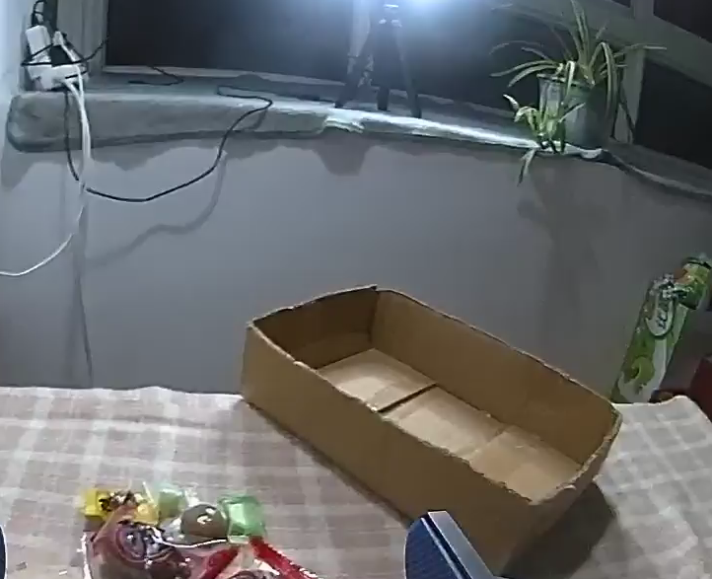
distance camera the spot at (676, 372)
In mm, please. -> 991 millimetres
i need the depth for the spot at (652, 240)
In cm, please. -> 100.9 centimetres
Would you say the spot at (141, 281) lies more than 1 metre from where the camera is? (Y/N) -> N
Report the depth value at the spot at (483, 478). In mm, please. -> 320 millimetres
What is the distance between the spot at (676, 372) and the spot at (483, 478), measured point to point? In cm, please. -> 85.0 centimetres
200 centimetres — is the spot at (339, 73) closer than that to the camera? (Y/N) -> Y
